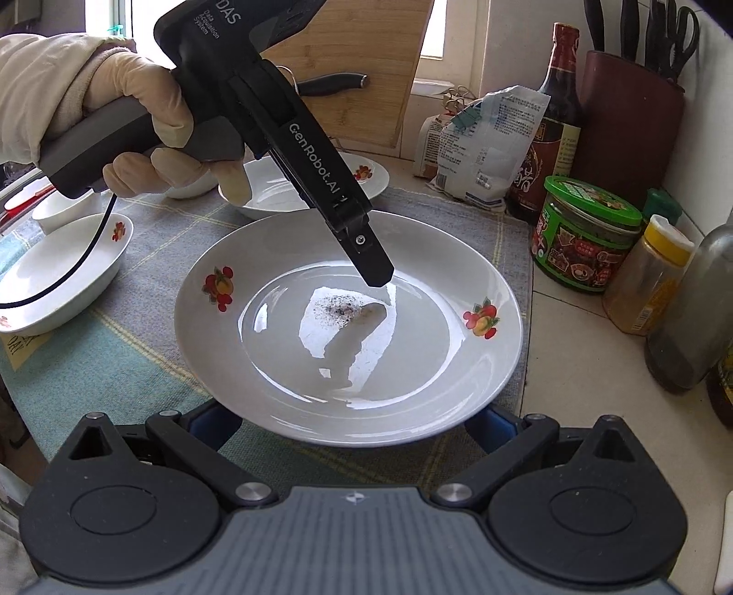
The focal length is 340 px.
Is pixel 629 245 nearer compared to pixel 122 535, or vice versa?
pixel 122 535

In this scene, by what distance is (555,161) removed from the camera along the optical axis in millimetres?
290

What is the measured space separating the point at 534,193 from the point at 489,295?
239mm

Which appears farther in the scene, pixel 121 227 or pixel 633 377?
pixel 121 227

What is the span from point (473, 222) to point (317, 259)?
21.0cm

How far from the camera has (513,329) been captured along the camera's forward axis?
5.54 inches

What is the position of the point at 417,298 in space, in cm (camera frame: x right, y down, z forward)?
(3.5, -1.0, 18.8)

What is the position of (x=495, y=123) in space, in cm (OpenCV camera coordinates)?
(15.5, -20.9, 30.7)

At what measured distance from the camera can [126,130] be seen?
0.130 metres

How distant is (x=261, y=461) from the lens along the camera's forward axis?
154mm

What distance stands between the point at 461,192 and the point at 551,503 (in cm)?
37.3

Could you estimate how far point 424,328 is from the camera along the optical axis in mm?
173

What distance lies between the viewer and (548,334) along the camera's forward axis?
8.81 inches

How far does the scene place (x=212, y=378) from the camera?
0.394 ft

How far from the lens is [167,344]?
0.679 ft

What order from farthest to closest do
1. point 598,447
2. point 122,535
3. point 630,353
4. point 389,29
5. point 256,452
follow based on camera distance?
1. point 389,29
2. point 630,353
3. point 256,452
4. point 598,447
5. point 122,535

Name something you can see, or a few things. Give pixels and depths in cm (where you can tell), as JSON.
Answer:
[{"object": "knife block", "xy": [632, 114]}, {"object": "cutting board", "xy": [366, 68], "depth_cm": 34.8}, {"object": "oval dish", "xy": [59, 270]}]

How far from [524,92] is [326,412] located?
1.162 feet
